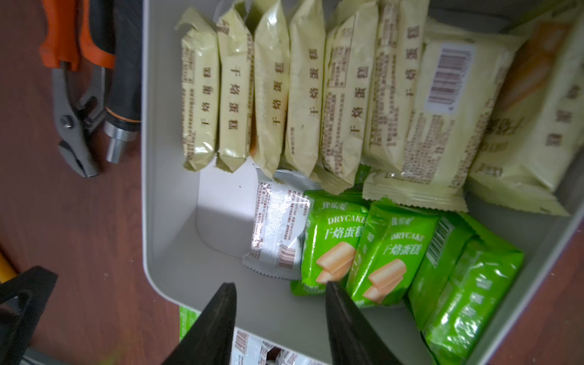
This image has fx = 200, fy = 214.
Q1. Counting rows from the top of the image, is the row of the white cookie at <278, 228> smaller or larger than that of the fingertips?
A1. The row number is smaller for the white cookie at <278, 228>.

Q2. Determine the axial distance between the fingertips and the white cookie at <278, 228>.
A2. The white cookie at <278, 228>: 6.5 centimeters.

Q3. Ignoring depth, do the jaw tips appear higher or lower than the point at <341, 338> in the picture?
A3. The jaw tips are higher in the picture.

